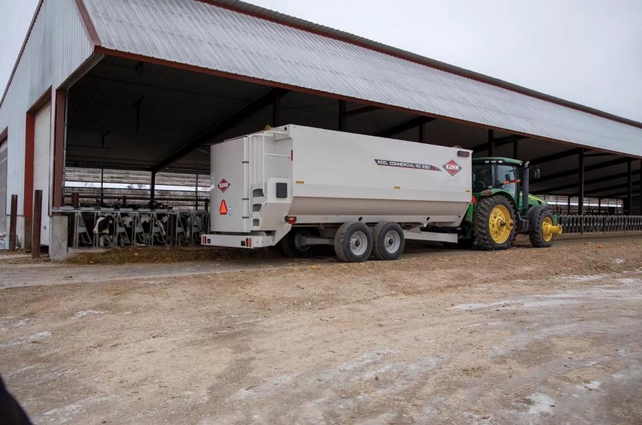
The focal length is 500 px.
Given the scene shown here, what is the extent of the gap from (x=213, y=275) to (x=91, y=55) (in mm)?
5205

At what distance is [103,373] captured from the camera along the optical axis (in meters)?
4.40

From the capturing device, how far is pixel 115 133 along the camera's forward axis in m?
21.1

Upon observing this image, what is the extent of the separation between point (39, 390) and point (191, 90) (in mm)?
13275

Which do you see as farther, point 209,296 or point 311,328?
point 209,296

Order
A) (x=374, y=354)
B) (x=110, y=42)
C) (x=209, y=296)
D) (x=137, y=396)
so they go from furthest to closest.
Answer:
(x=110, y=42), (x=209, y=296), (x=374, y=354), (x=137, y=396)

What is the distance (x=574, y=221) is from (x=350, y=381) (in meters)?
25.0

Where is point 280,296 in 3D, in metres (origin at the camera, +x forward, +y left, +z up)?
(7.73, 0.63, -1.30)

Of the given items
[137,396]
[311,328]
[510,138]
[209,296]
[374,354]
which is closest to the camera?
[137,396]

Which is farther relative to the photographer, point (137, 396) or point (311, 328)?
point (311, 328)

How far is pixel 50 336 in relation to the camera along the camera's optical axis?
5.51m

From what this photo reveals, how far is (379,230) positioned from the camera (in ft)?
40.0

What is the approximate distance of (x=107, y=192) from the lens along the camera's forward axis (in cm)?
2945

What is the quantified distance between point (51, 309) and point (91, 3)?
25.8 feet

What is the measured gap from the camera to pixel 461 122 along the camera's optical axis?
17.8 m

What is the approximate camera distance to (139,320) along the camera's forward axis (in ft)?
20.2

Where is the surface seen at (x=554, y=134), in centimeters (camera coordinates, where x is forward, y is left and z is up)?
(2283, -1064, 358)

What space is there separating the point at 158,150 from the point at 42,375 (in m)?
21.1

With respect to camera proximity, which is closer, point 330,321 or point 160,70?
point 330,321

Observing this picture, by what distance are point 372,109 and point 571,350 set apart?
12.7 metres

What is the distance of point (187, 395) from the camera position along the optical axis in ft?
12.8

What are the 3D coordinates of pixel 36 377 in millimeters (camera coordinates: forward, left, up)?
(4320, 2458, -1423)

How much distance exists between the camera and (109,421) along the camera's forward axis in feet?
11.3
